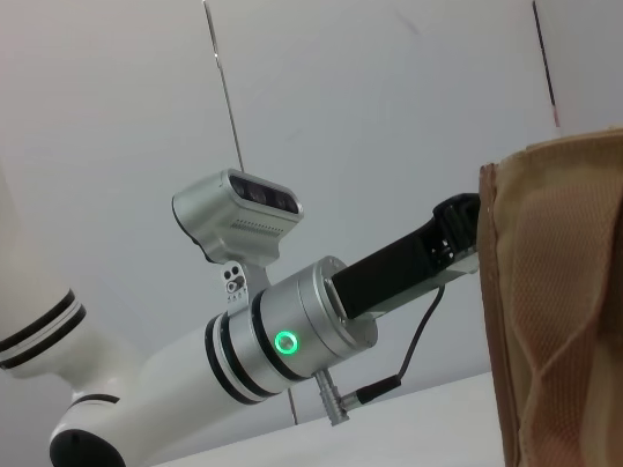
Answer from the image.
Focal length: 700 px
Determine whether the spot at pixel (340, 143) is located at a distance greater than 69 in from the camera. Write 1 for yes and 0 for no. 0
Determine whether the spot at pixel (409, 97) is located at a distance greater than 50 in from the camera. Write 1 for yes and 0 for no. 0
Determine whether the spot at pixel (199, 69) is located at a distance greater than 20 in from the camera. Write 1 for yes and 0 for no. 1
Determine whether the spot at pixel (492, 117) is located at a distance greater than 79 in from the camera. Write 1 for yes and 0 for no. 0
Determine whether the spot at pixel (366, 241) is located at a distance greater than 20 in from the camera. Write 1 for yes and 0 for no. 1
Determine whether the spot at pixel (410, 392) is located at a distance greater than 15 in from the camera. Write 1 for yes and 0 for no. 1
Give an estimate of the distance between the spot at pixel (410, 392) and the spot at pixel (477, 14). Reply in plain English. The actual distance between the spot at pixel (410, 392) and the spot at pixel (477, 14) is close to 18.4 in.
